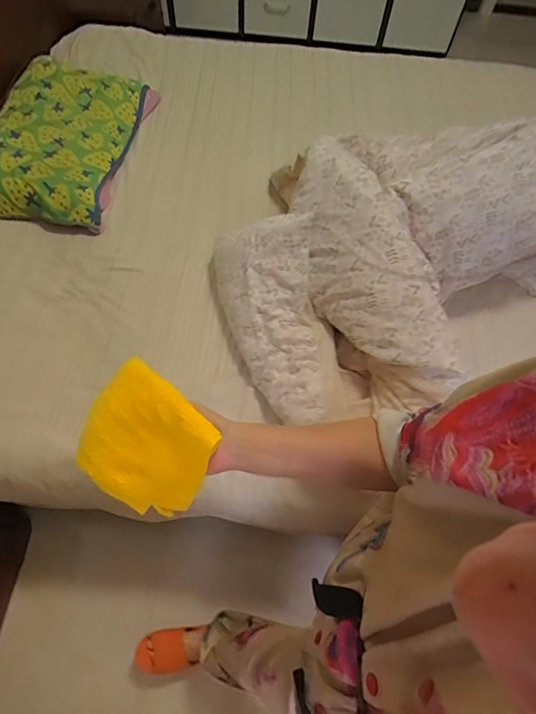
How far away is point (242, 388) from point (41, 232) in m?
0.743

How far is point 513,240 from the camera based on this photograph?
1.074m

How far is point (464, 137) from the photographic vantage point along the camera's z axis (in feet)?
3.765

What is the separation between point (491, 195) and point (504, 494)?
983mm

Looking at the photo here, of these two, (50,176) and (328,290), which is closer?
(328,290)

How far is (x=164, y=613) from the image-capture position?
4.114 feet

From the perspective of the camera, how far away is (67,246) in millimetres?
1232

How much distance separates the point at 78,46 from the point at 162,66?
0.327 meters

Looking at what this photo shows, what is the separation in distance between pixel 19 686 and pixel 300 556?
2.697 ft

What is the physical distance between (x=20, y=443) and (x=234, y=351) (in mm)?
536

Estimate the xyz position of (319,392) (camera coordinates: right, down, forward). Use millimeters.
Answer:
(110, 75, 948)

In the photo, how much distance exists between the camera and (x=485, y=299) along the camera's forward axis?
4.041 ft

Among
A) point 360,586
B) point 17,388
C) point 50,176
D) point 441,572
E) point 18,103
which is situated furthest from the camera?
point 18,103

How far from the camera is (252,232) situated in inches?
41.47

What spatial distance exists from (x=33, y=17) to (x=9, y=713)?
214.7 cm

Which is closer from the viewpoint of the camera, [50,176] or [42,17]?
[50,176]

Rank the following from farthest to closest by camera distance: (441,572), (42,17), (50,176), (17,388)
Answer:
(42,17), (50,176), (17,388), (441,572)

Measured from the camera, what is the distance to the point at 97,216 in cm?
124.4

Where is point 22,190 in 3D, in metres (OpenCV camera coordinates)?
(-0.673, -0.456, 1.186)

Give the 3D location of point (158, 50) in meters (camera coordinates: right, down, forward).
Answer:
(-0.405, -1.135, 1.614)

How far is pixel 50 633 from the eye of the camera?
1133 mm

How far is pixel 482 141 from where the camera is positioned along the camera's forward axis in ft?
3.724

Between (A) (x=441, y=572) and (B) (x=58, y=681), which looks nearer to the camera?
(A) (x=441, y=572)
